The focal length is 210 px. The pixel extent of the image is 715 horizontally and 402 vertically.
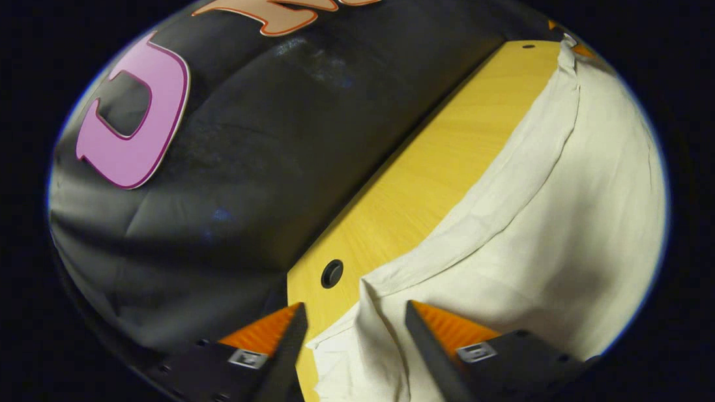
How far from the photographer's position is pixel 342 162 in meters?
0.377

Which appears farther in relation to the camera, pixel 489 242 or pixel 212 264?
pixel 212 264

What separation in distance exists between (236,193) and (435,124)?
397 mm

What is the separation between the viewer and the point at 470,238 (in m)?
0.164

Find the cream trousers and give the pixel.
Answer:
(545, 236)

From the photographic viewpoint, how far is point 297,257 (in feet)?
1.454

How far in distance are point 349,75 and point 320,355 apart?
0.473 metres

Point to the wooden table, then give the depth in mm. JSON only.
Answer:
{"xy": [421, 177], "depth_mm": 299}

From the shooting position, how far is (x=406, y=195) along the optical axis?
300 mm

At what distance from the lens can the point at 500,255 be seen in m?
0.135

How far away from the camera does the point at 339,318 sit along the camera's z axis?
8.99 inches

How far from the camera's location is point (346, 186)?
1.339 ft

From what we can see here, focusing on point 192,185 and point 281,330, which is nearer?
point 281,330

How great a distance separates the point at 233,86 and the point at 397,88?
0.939 feet

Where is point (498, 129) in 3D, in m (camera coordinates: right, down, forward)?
(0.198, -0.119, 0.228)

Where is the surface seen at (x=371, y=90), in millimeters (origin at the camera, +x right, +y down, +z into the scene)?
(26, -223, 324)

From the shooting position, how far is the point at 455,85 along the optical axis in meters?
0.385

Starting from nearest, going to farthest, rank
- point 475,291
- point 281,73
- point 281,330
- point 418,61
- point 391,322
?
point 281,330
point 475,291
point 391,322
point 281,73
point 418,61

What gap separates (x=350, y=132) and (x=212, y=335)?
0.611 m
